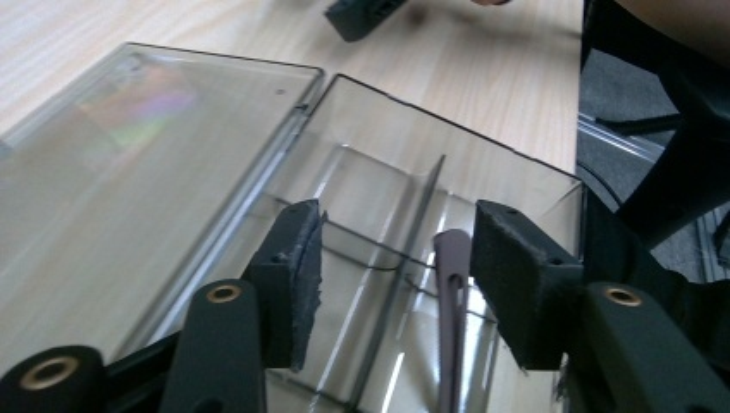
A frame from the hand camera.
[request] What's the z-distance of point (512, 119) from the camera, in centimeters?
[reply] 24.5 centimeters.
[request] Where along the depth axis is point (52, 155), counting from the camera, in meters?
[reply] 0.170 meters.
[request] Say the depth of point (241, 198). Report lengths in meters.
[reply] 0.178 meters.
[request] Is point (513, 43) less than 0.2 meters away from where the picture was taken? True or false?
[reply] False.
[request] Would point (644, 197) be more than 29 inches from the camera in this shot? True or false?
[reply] False.
